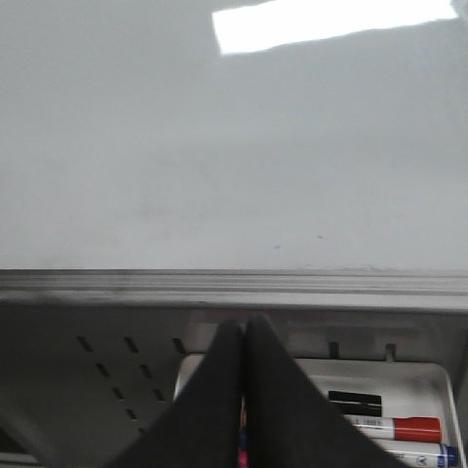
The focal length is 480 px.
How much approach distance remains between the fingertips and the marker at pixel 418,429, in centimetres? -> 16.5 centimetres
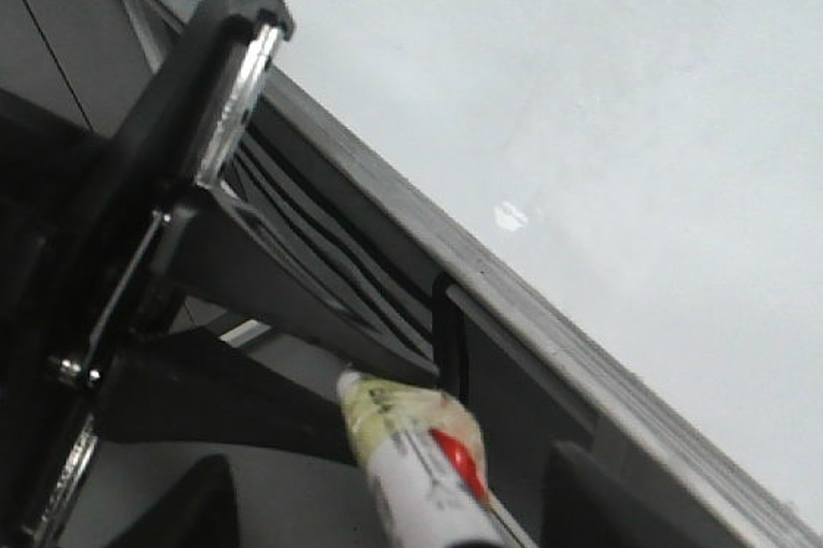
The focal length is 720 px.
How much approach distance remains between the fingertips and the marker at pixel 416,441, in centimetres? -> 1.8 centimetres
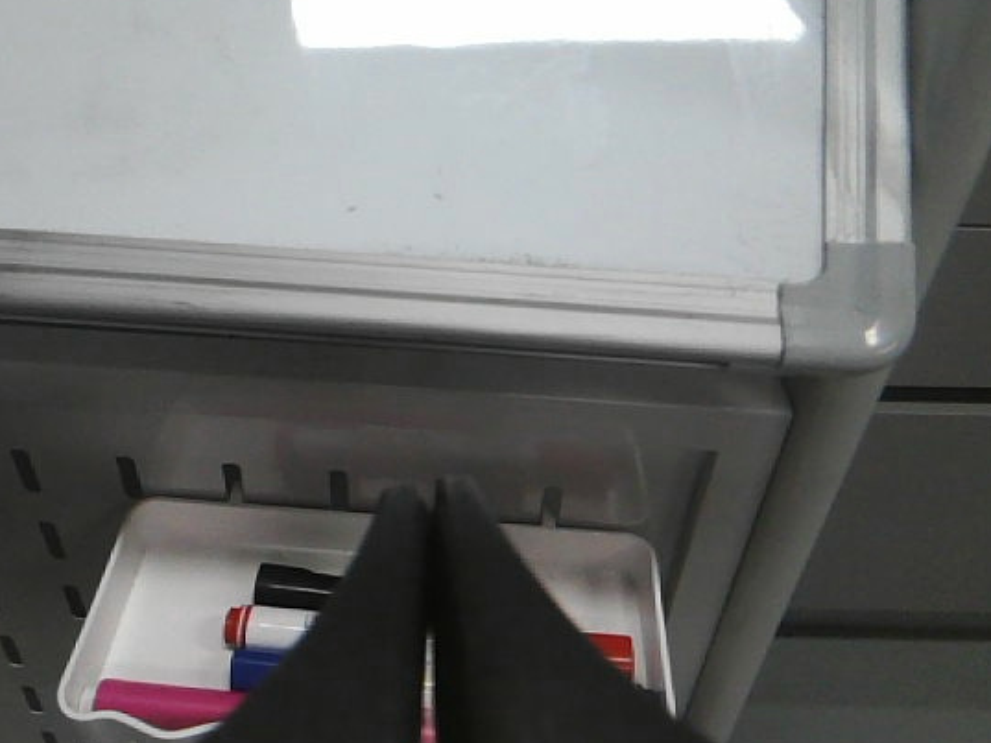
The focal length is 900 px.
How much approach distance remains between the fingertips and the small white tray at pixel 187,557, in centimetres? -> 19.4 centimetres
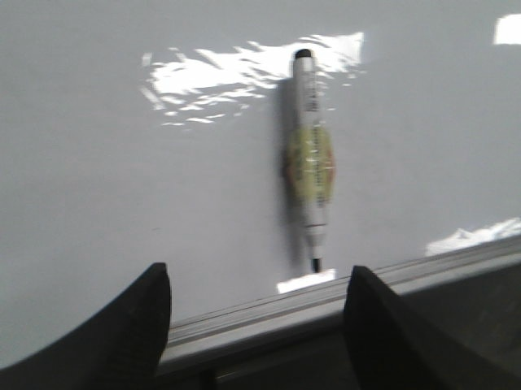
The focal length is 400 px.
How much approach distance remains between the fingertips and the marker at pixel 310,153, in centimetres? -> 12.8 centimetres
